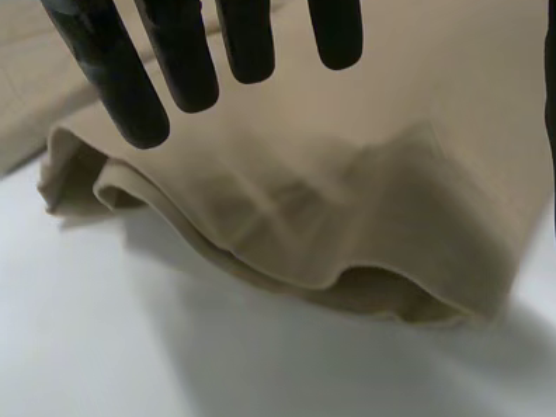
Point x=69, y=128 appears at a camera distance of 22.2 cm.
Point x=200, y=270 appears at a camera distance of 20.2 cm.
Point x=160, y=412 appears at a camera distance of 16.1 cm.
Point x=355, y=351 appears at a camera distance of 15.0 cm.
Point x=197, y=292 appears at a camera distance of 19.3 cm.
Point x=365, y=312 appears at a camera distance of 15.6 cm.
